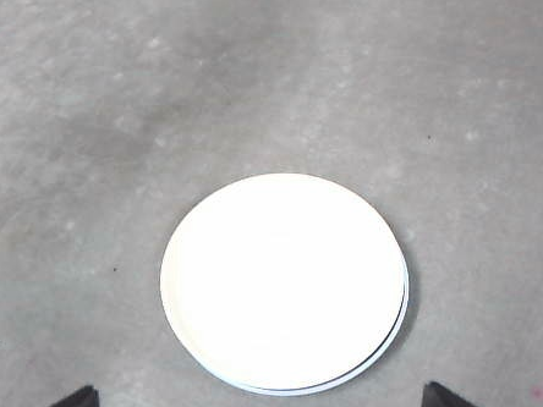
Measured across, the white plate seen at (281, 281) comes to 21 centimeters.
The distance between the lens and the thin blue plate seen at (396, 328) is 45 centimeters.
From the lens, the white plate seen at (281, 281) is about 49 centimeters away.
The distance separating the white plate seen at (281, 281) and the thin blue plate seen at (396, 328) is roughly 11 centimeters.
